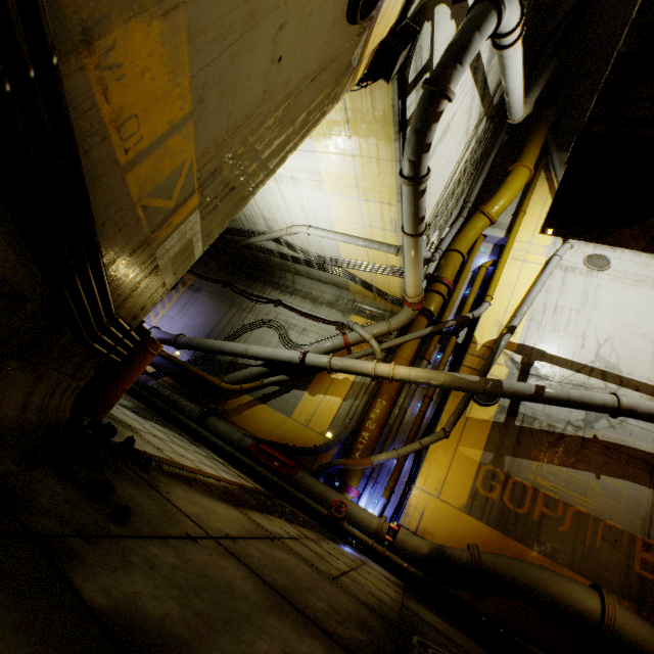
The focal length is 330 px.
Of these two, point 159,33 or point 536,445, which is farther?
point 536,445

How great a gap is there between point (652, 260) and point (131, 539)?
51.7ft

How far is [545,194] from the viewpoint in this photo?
1380cm

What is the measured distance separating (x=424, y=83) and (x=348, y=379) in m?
8.22

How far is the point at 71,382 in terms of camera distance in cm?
259

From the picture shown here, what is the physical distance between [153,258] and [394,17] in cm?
481

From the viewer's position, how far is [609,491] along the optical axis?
26.6 feet

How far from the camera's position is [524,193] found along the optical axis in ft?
46.2

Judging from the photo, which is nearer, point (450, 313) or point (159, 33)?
point (159, 33)

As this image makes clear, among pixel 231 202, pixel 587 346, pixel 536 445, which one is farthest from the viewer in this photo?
pixel 587 346

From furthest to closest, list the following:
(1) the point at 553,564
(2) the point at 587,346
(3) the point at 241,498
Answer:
(2) the point at 587,346 > (1) the point at 553,564 > (3) the point at 241,498

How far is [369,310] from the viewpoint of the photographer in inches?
493

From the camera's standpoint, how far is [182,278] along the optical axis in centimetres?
1588

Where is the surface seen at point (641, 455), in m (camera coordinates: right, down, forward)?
(8.03, 3.28, 8.35)

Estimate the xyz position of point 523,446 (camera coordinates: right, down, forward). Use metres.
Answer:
(5.43, 3.29, 9.02)

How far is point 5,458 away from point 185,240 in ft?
6.27

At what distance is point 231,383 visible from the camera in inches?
446

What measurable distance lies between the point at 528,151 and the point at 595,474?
473 inches

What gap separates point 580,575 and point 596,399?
4031 mm

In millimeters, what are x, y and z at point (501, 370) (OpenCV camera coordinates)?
(5465, 1362, 10258)

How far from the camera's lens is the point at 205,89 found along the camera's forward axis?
186 centimetres

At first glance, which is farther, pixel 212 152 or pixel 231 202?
pixel 231 202

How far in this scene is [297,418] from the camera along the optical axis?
426 inches
